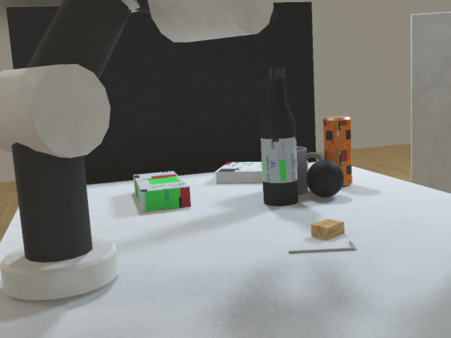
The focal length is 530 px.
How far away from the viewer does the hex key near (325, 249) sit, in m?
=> 0.655
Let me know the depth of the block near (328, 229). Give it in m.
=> 0.701
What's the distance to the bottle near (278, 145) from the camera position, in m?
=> 0.885
